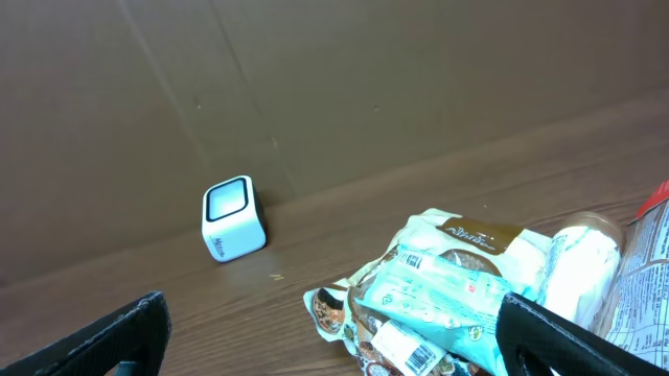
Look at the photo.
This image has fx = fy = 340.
**How far do I need to slide sideways to line up with the white tube? Answer in centimeters. No need to be exact.**
right 18

**Does the barcode label lie closer than 10 centimetres to the tips of the claw? Yes or no?**
No.

**Give the lateral move that would center the gripper on the pale green pouch. Answer in centimeters. No need to be exact.**
right 9

**Suppose you drive the end effector forward by 10 centimetres. Would you still come up short of the pale green pouch? Yes or no?**
Yes.

**Work out how far the white tube is from the camera's viewpoint. Answer in centimeters. No need to be exact.**
24

